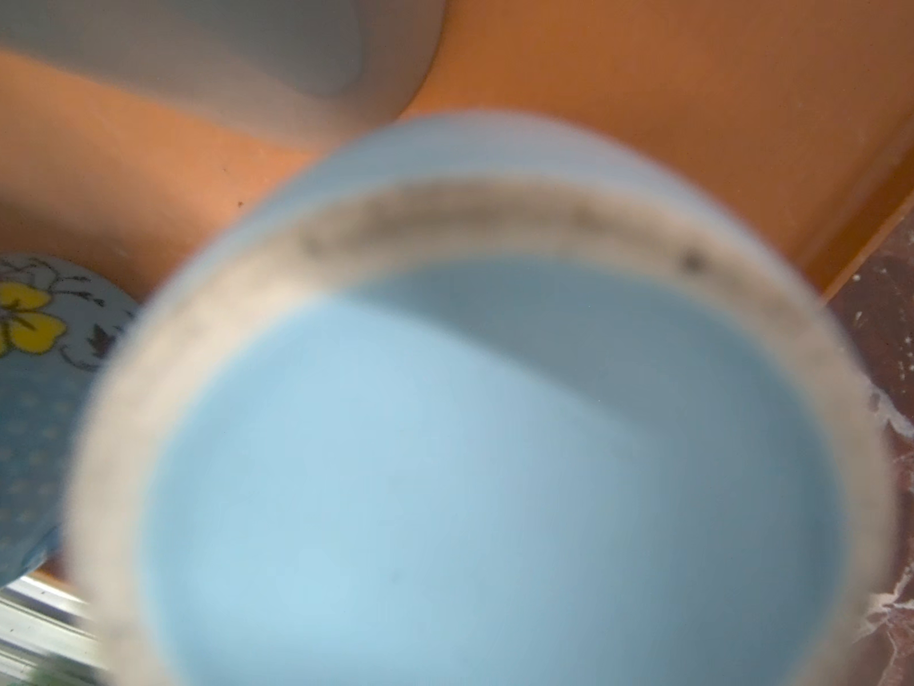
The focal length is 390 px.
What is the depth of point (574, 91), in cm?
11.2
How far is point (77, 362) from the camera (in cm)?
10.0
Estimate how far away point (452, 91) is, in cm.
11.1
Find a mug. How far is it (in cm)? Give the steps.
Pixel: (41, 318)
Edges: (45, 256), (45, 558)
Span in pixels = 558 − 256 = 302 px
Physical span ≈ 7.8 cm
Depth = focal length × physical span ÷ span in pixels = 390 × 7.8 ÷ 302 = 10.1 cm
